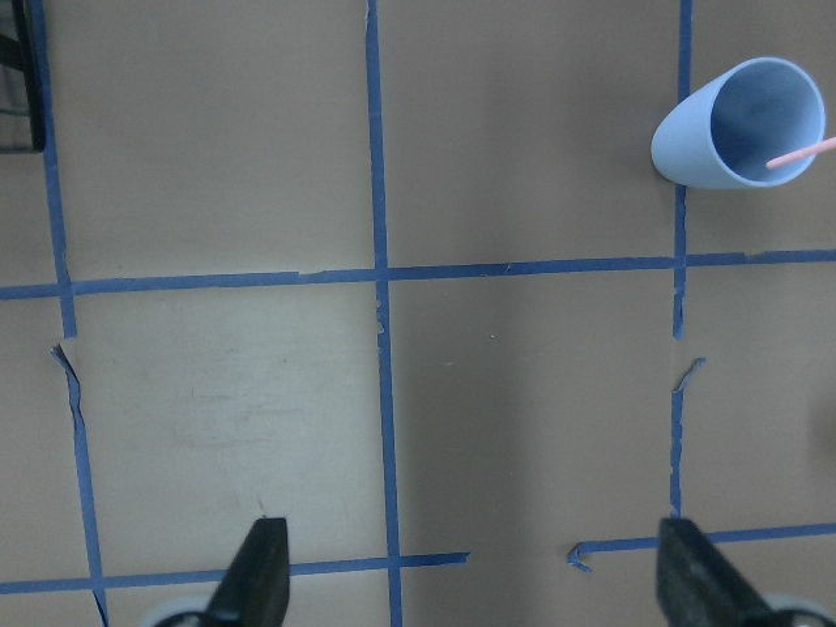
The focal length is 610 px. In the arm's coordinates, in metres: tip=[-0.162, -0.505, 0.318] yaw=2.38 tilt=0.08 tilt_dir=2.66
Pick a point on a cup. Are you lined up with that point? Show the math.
Cup: at (759, 111)
Where the gripper would land: (410, 351)
Error right in the picture ~ 0.247 m
Error up in the picture ~ 0.170 m
Picture right, in the arm's axes = (cos(yaw), sin(yaw)) = (cos(2.38), sin(2.38)) = (-0.724, 0.690)
Picture up, in the arm's axes = (-sin(yaw), cos(yaw)) = (-0.690, -0.724)
Move = error right * picture right + error up * picture up = 0.247 * (-0.724, 0.690) + 0.170 * (-0.690, -0.724) = (-0.296, 0.047) m
Target = tip + move = (-0.162, -0.505) + (-0.296, 0.047) = (-0.458, -0.458) m
Length of the move = sqrt((-0.296)**2 + 0.047**2) = 0.300 m
Lined up (within 0.02 m)? 0.300 >= 0.02, so no
